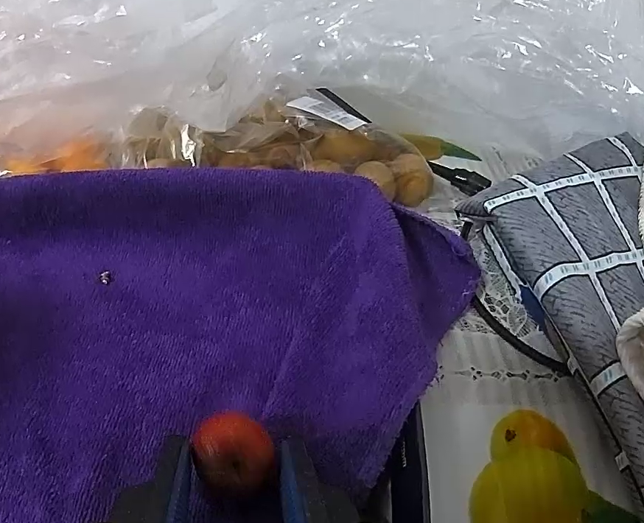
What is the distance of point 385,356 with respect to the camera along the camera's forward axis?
0.417 feet

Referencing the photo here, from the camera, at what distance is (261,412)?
0.137m

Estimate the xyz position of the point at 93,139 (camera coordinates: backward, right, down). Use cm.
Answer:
(-20.3, -11.0, -6.5)

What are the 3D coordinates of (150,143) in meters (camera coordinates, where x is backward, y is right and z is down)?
(-0.205, -0.080, -0.059)

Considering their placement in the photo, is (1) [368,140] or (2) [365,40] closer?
(2) [365,40]

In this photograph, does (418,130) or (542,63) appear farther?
(418,130)

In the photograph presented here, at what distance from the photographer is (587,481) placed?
0.134 metres

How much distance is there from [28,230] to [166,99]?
9.1cm

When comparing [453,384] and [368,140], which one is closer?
[453,384]

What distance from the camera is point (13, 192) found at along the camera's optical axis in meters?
0.176

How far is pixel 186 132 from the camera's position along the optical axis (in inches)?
8.09

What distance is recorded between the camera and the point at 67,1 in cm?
18.8

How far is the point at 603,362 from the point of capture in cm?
13.7

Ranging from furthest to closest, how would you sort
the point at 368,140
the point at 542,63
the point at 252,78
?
the point at 368,140 → the point at 252,78 → the point at 542,63

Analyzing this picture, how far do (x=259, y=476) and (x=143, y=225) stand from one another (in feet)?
0.403

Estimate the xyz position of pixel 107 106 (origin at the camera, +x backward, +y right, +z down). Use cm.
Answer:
(-20.1, -10.2, -8.2)

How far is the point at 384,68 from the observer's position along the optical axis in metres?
0.165

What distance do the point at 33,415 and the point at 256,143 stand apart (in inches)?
5.88

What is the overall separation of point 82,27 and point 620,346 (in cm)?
27.8

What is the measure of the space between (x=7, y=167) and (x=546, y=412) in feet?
0.913

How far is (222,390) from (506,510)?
0.105 meters

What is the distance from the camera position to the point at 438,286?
0.599 ft

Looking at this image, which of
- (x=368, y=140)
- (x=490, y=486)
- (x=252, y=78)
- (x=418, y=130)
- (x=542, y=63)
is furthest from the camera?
(x=418, y=130)
